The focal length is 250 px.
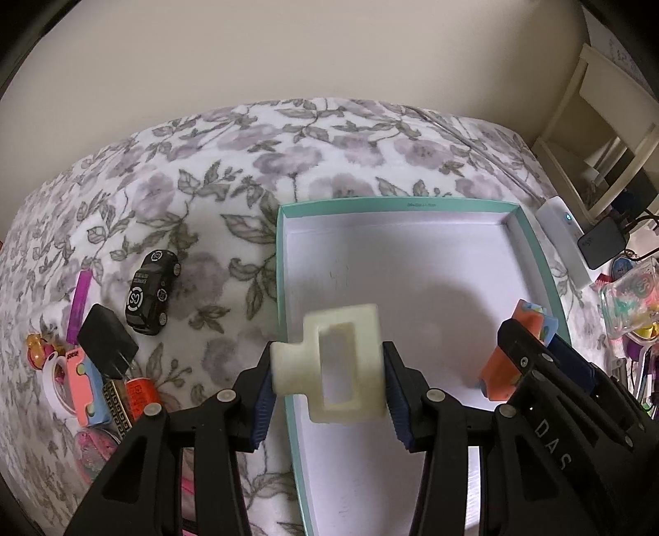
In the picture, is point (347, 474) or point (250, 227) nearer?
point (347, 474)

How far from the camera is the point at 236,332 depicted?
0.551 ft

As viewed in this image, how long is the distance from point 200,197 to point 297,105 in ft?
0.636

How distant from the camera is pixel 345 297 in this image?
0.582ft

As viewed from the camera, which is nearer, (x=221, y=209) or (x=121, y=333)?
(x=121, y=333)

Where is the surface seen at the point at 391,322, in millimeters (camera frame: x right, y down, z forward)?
(43, 27, 170)

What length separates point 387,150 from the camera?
9.67 inches

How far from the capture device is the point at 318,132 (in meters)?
0.256

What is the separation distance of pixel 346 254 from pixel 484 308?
120mm

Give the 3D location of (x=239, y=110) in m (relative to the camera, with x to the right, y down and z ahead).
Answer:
(-0.126, -0.246, 0.282)

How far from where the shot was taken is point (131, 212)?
0.693 ft

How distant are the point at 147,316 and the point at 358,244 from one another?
170 millimetres

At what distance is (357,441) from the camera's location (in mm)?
139

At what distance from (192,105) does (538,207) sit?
1.707 ft

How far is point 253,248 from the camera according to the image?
194 millimetres

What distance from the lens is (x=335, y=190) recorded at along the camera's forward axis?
0.219m

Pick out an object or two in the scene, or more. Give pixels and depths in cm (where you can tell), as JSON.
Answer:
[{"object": "black plug", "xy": [107, 346]}, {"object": "teal tray", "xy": [280, 289], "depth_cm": 15.2}, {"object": "black toy car", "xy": [150, 293], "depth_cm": 15.5}, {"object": "purple stick", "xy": [80, 300]}]

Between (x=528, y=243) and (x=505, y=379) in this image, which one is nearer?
(x=505, y=379)
